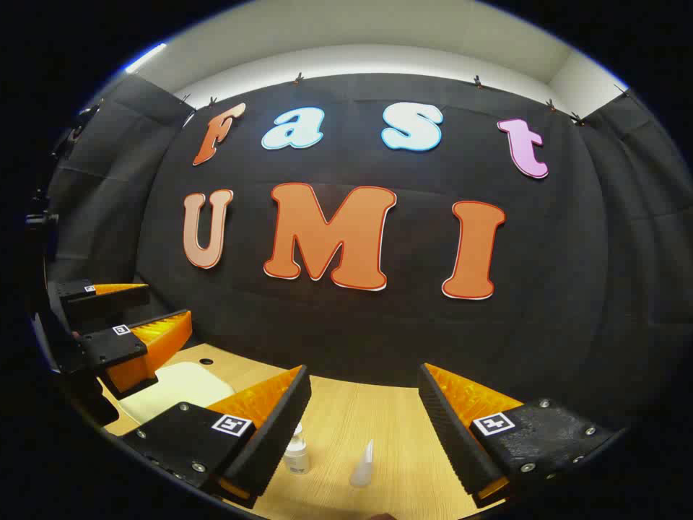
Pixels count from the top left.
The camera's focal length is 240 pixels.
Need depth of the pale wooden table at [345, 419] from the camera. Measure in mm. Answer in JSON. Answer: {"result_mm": 460}
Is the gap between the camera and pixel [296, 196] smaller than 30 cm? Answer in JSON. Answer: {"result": false}
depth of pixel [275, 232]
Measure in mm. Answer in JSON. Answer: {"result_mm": 645}
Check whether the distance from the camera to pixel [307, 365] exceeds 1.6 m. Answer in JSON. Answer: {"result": false}
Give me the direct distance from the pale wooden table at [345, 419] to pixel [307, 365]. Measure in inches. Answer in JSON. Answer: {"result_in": 10.2}
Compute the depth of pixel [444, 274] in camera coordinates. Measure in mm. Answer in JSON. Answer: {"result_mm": 561}
